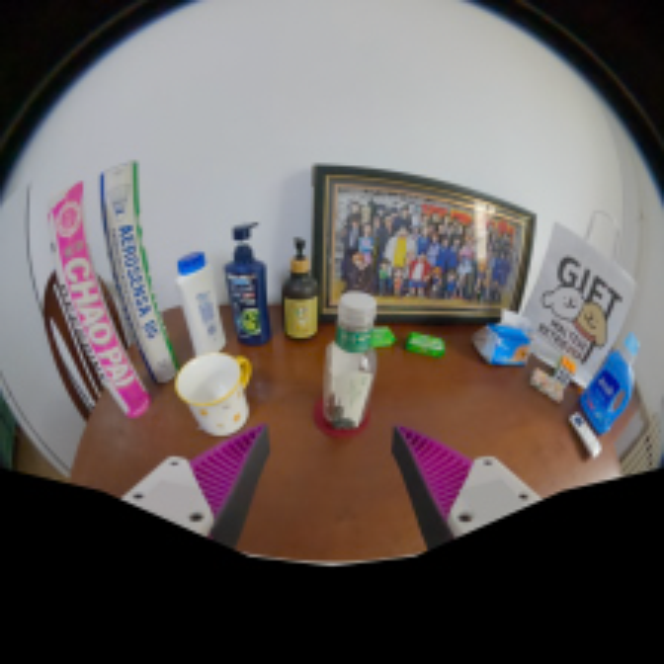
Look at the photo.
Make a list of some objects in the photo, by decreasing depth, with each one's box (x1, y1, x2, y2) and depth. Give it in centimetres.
- framed group photo: [314, 166, 537, 323]; 53.9 cm
- green packet: [371, 326, 397, 347]; 53.1 cm
- green packet: [406, 332, 445, 356]; 51.7 cm
- blue tissue pack: [474, 323, 531, 365]; 48.2 cm
- dark blue pump bottle: [225, 222, 270, 347]; 42.4 cm
- red coaster: [314, 397, 371, 439]; 37.1 cm
- white mug: [175, 353, 252, 436]; 36.8 cm
- white bottle blue cap: [178, 252, 205, 276]; 36.8 cm

